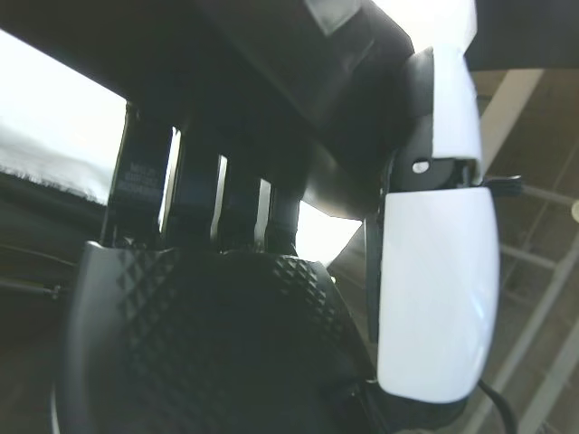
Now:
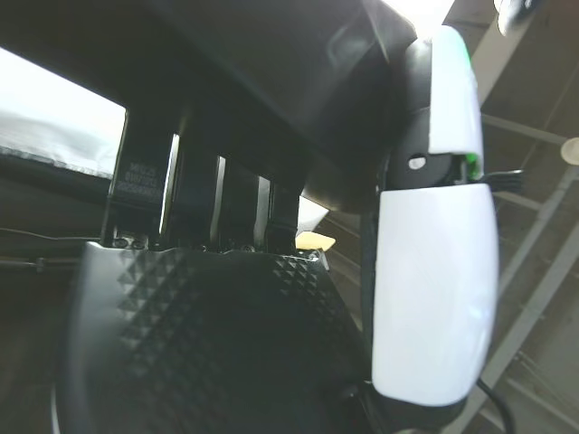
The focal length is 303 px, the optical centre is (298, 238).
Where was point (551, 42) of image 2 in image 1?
[553, 110]
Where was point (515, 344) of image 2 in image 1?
[540, 414]
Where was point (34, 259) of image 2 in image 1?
[51, 287]
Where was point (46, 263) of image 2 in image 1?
[61, 291]
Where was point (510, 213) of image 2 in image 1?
[526, 274]
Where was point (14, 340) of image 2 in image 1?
[18, 363]
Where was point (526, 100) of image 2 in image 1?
[532, 163]
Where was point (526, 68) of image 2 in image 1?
[530, 133]
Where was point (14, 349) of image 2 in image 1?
[17, 373]
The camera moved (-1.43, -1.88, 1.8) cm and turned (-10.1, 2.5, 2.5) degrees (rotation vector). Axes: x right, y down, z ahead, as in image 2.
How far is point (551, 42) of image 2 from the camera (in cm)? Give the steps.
Match in image 1: (553, 110)
Lens distortion: too large to triangulate
Depth by eye ≈ 160.6 cm
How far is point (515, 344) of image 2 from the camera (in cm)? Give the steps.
Match in image 1: (540, 414)
Lens distortion: too large to triangulate
Depth by eye ≈ 174.7 cm
